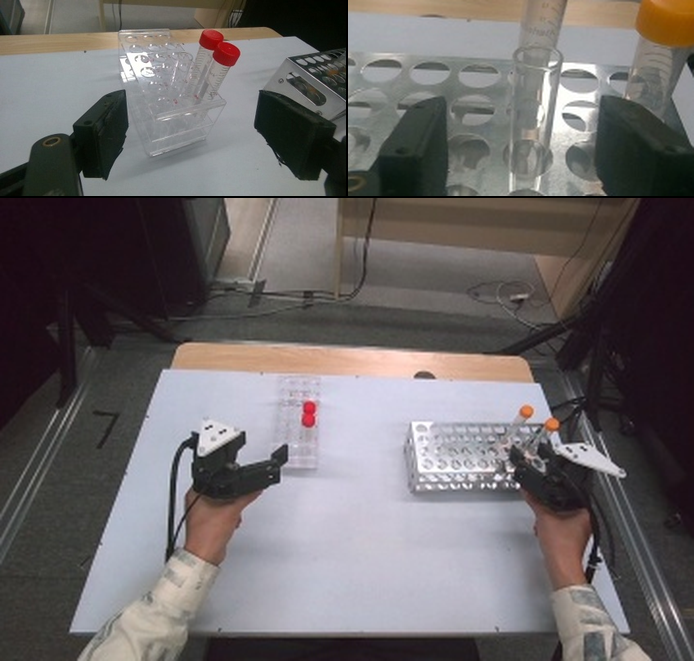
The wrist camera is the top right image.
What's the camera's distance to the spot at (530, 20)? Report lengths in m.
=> Approximately 0.135 m.
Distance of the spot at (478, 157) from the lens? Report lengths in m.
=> I'd say 0.129 m.
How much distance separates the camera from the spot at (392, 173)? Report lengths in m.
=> Around 0.070 m.
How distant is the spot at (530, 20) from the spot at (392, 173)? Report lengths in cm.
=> Somewhere around 8.5 cm.
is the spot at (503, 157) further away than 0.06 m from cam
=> Yes.
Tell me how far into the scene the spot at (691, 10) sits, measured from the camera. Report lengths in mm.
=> The spot at (691, 10) sits about 103 mm away.
